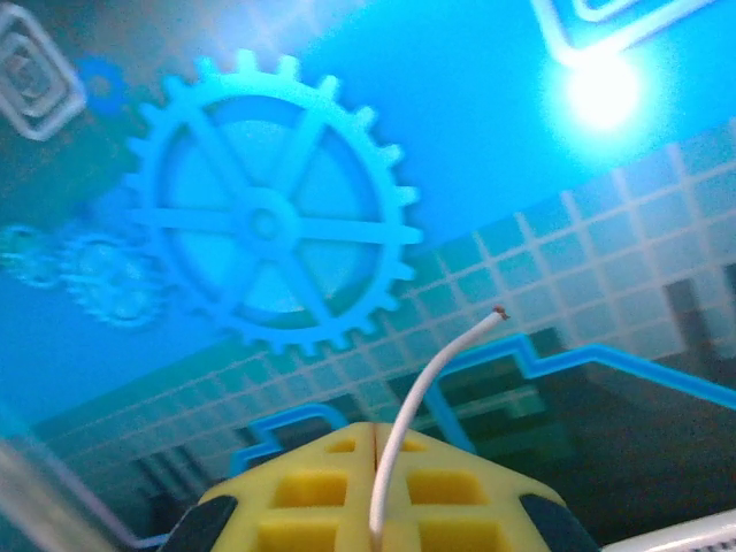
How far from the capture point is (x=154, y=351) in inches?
20.55

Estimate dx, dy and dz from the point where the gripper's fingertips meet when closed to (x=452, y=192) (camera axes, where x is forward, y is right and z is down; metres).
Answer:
(0.273, 0.066, -0.106)

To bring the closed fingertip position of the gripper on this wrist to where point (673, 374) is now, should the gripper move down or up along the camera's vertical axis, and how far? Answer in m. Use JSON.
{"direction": "down", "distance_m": 0.047}

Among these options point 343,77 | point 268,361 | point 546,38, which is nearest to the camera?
point 546,38

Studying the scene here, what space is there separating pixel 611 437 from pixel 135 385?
21.20 inches

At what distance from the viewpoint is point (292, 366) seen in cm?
48.4

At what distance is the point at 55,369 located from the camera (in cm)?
57.5

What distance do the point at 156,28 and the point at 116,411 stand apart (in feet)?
1.522

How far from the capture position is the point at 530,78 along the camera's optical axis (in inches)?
12.52

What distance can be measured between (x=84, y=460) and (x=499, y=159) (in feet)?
2.283

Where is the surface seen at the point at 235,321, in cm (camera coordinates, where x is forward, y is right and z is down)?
(47.5, -14.2, 4.3)

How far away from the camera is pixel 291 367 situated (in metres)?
0.484

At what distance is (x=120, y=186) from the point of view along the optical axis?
43.7 cm

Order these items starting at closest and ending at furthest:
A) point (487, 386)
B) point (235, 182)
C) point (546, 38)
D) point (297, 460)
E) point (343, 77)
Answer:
point (297, 460) < point (546, 38) < point (343, 77) < point (235, 182) < point (487, 386)

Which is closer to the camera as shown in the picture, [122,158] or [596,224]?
[596,224]

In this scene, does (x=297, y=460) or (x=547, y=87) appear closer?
(x=297, y=460)

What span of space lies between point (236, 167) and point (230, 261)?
9.5 centimetres

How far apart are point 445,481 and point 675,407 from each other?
429 millimetres

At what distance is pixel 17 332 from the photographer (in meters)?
0.561

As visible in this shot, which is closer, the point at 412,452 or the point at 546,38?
the point at 412,452

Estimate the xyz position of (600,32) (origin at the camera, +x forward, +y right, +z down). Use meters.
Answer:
(0.296, 0.154, -0.165)

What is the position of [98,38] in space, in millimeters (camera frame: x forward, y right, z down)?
(378, -231, -206)

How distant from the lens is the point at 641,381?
397 mm

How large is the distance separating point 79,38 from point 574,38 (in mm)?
398

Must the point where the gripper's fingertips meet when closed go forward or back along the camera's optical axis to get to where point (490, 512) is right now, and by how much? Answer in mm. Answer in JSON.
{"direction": "back", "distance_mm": 34}

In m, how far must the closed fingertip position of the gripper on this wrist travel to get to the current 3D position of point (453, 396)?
0.376

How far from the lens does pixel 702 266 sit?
34.4 cm
